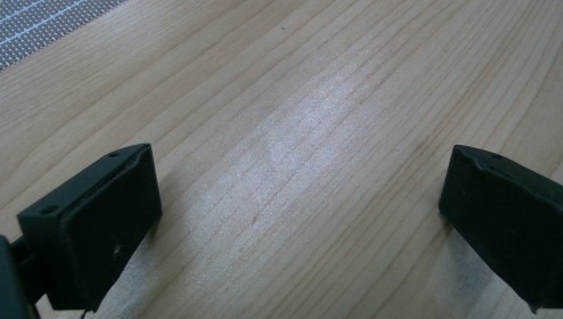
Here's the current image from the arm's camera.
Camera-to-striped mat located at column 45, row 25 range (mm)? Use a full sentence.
The striped mat located at column 45, row 25 appears at a camera distance of 125 mm.
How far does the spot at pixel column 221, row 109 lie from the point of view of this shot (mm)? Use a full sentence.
Seen from the camera, the spot at pixel column 221, row 109 lies at a depth of 111 mm.
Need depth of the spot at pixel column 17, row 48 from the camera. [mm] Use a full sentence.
The depth of the spot at pixel column 17, row 48 is 120 mm.
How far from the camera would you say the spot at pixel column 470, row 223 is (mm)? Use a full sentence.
The spot at pixel column 470, row 223 sits 66 mm from the camera.
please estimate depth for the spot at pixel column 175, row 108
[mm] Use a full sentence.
The spot at pixel column 175, row 108 has a depth from the camera of 111 mm.
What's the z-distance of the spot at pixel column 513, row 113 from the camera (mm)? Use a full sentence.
Relative to the camera, the spot at pixel column 513, row 113 sits at a depth of 112 mm.
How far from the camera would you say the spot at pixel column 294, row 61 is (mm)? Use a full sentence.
The camera's distance to the spot at pixel column 294, row 61 comes out to 120 mm.
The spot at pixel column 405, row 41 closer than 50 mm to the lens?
No
